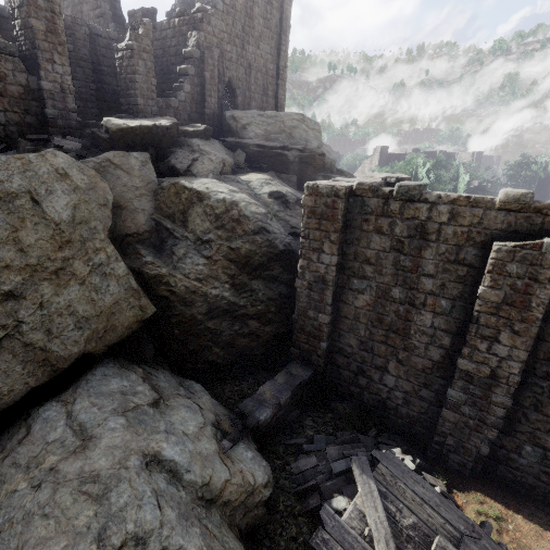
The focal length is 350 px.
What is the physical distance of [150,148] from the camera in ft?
49.2

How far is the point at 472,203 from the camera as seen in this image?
8.63m

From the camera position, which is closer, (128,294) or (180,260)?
(128,294)

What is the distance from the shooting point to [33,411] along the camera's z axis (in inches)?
335

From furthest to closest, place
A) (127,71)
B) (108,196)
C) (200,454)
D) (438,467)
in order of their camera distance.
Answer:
(127,71)
(108,196)
(438,467)
(200,454)

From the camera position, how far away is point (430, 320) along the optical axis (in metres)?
9.78

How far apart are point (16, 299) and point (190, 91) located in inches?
656

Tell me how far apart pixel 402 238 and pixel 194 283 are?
667cm

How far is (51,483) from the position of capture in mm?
6306

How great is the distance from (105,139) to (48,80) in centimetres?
360

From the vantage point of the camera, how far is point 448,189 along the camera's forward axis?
4304 centimetres

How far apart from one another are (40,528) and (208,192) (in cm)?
1017

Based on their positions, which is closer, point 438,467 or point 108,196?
point 438,467

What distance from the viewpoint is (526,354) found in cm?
837

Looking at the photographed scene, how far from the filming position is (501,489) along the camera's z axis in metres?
9.51

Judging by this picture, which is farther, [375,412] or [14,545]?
[375,412]

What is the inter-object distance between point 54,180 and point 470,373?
12.7 metres

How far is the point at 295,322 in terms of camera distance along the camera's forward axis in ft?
39.4

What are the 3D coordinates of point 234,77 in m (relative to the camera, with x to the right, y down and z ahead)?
(-2.86, -13.36, 24.31)

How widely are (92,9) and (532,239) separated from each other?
30216 mm

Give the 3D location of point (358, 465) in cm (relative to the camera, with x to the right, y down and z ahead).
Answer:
(184, 427, 766)

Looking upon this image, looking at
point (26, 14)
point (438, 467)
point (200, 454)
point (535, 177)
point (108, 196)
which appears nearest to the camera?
point (200, 454)

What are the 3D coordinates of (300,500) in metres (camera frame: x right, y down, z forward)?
(0.61, 5.59, 8.36)
